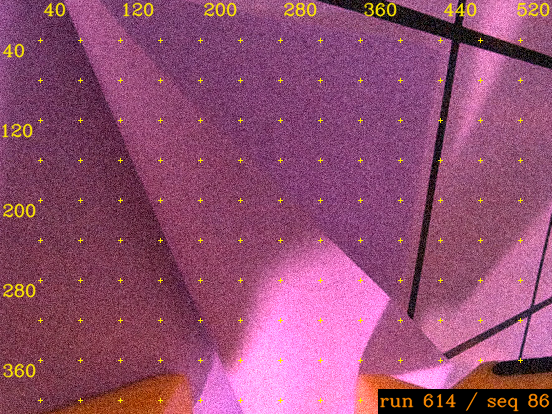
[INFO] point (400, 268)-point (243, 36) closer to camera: Point (243, 36).
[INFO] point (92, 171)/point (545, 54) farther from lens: Point (545, 54).
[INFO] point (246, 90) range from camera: 8.7 cm.
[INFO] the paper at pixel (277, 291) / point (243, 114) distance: 3.3 cm.
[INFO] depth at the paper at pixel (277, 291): 9.2 cm.
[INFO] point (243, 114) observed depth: 8.8 cm.
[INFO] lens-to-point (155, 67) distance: 7.1 cm.
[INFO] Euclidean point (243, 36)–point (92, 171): 3.4 cm.
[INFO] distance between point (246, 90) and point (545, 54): 12.8 cm.
